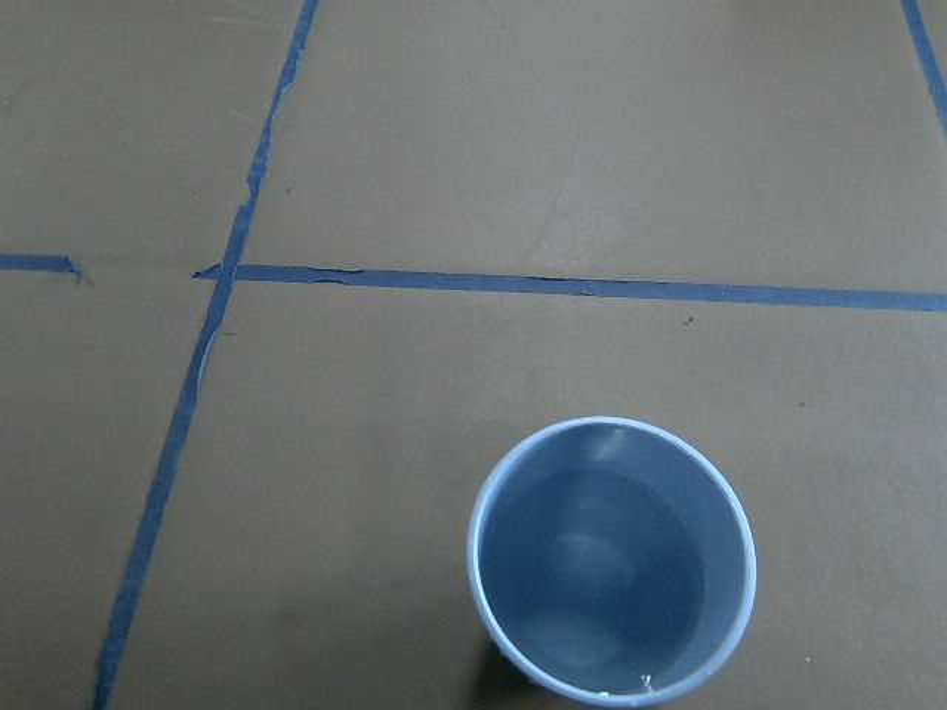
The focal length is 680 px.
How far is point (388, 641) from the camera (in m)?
0.277
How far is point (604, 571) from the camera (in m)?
0.266
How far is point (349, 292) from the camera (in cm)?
35.7
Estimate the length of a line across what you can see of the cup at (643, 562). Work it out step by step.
True size ≈ 7.8 cm
Endpoints: (468, 562), (755, 562)
Size in the image = 755 − 468 = 287 px
